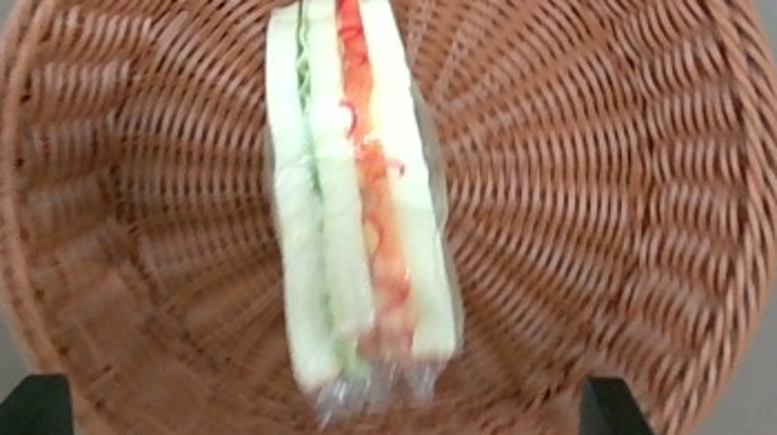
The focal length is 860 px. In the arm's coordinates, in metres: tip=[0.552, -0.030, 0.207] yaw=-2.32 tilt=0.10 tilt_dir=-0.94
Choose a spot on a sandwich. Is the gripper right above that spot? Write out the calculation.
Sandwich: at (358, 203)
Spot straight below the gripper: (346, 282)
Offset right in the image ≈ 0.003 m
Offset up in the image ≈ 0.020 m
Image right, in the arm's axes = (cos(yaw), sin(yaw)) = (cos(-2.32), sin(-2.32)) = (-0.681, -0.732)
Image up, in the arm's axes = (-sin(yaw), cos(yaw)) = (0.732, -0.681)
Move = offset right × image right + offset up × image up = 0.003 × (-0.681, -0.732) + 0.020 × (0.732, -0.681) = (0.013, -0.016) m
Target = tip + move = (0.552, -0.030) + (0.013, -0.016) = (0.565, -0.046) m
Length of the move = √(0.013² + (-0.016)²) = 0.021 m
Lined up (within 0.02 m)? 0.021 ≥ 0.02, so no
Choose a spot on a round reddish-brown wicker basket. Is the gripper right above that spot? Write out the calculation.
Round reddish-brown wicker basket: at (616, 107)
Spot straight below the gripper: (346, 282)
Offset right in the image ≈ 0.106 m
Offset up in the image ≈ 0.043 m
Image right, in the arm's axes = (cos(yaw), sin(yaw)) = (cos(-2.32), sin(-2.32)) = (-0.681, -0.732)
Image up, in the arm's axes = (-sin(yaw), cos(yaw)) = (0.732, -0.681)
Move = offset right × image right + offset up × image up = 0.106 × (-0.681, -0.732) + 0.043 × (0.732, -0.681) = (-0.041, -0.107) m
Target = tip + move = (0.552, -0.030) + (-0.041, -0.107) = (0.511, -0.137) m
Length of the move = √((-0.041)² + (-0.107)²) = 0.115 m
Lined up (within 0.02 m)? 0.115 ≥ 0.02, so no
